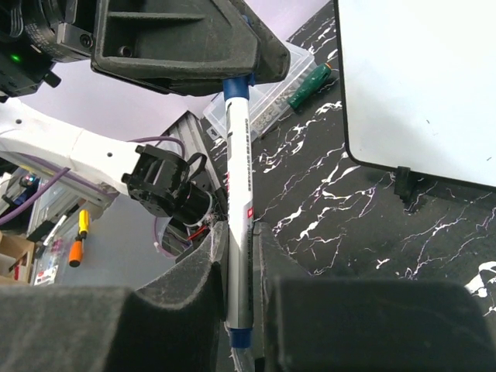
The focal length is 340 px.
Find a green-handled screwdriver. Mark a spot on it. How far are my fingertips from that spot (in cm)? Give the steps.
Where the fingertips would meet: pixel (242, 229), depth ≈ 14.9 cm
Green-handled screwdriver: pixel (320, 74), depth ≈ 53.5 cm
Forward = object depth − fingertip depth = 53.5 − 14.9 = 38.6 cm
Right of the fingertips ≈ 10.4 cm
Down from the fingertips ≈ -20.2 cm
Straight-line distance = √(forward² + right² + down²) = √(38.6² + 10.4² + (-20.2)²) = 44.8 cm
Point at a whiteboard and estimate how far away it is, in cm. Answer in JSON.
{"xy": [466, 70], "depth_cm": 27.9}
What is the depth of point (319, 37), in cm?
62.5
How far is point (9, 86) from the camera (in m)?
0.273
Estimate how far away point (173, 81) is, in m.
0.180
